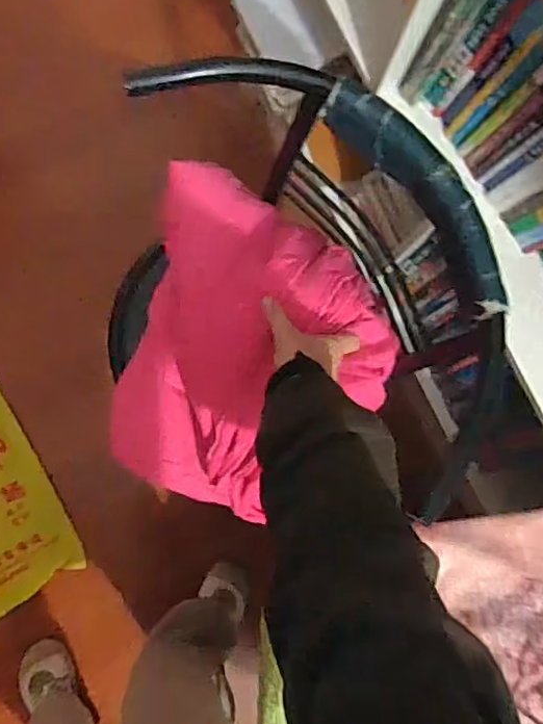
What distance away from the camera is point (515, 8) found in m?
0.595

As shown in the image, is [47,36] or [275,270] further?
[47,36]

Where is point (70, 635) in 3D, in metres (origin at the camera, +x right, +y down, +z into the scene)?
(-0.399, 0.535, 1.163)

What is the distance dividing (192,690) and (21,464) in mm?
620

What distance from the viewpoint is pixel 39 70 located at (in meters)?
1.457

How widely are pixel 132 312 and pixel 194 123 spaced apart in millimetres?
777

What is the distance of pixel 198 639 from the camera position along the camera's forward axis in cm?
83.2

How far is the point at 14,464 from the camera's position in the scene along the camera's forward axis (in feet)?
3.868

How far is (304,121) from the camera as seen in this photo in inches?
26.04

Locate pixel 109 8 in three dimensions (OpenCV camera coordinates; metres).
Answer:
(-0.395, -0.856, 1.384)

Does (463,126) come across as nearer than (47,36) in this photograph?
Yes

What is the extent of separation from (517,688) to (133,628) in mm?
838

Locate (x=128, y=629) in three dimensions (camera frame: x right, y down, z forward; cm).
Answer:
(-29.6, 54.5, 121.0)

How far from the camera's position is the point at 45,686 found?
3.672 ft

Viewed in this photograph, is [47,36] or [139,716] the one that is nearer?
[139,716]

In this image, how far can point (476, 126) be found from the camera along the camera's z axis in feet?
2.414

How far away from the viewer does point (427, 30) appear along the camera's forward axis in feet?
2.253

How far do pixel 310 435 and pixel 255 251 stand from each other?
28.3cm

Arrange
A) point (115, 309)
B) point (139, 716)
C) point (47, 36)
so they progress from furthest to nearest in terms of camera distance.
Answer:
point (47, 36)
point (115, 309)
point (139, 716)

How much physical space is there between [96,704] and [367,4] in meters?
1.322

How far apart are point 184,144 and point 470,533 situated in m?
1.162

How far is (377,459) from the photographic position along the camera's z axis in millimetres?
472

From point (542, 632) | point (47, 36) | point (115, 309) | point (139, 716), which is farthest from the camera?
point (47, 36)
